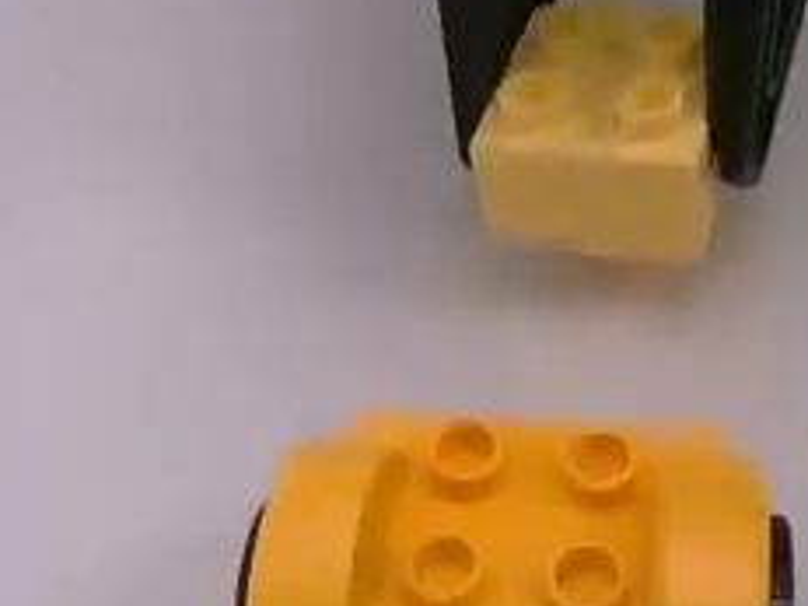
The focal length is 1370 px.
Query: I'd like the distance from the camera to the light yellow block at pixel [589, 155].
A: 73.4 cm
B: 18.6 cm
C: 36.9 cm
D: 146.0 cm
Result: B: 18.6 cm
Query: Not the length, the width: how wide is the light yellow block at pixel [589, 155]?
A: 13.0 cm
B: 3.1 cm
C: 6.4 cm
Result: B: 3.1 cm
